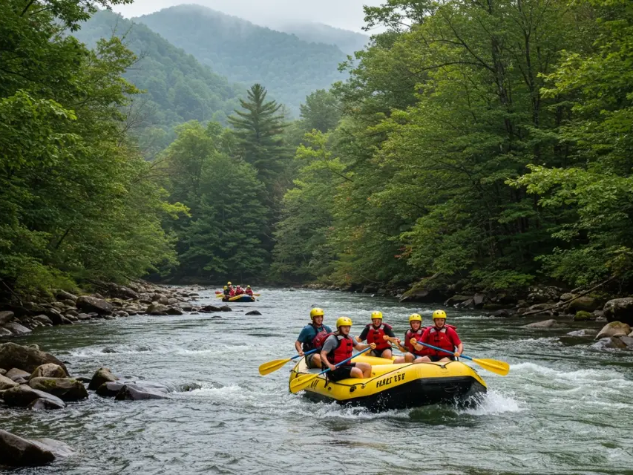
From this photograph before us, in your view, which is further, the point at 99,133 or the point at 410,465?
the point at 99,133

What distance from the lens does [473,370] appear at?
878 centimetres

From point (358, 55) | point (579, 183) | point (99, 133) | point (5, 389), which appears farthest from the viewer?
point (358, 55)

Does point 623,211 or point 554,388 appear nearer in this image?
point 554,388

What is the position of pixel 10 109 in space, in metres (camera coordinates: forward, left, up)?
(10.26, 4.97, 2.07)

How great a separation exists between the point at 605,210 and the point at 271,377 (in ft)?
31.9

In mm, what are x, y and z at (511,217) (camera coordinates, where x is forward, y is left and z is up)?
(22010, -6840, 716)

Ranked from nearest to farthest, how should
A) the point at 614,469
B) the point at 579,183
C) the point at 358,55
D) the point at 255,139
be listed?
the point at 614,469 → the point at 579,183 → the point at 358,55 → the point at 255,139

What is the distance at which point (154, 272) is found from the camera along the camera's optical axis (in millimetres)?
61913

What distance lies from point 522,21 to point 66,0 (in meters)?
16.0

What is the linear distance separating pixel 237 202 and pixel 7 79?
46383 mm

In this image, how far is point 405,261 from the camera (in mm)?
32799

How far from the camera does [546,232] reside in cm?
2352

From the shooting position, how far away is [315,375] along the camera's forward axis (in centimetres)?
976

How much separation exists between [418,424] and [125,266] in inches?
916

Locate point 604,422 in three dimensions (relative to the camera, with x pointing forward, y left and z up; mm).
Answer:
(7905, -3629, -2334)

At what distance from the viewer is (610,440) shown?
712cm

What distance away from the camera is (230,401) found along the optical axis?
964 cm

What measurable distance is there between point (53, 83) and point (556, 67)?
43.7 ft

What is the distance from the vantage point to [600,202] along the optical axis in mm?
14209

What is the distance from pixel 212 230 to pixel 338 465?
54850 millimetres

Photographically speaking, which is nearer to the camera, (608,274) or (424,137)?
(608,274)

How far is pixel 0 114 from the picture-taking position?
33.9ft
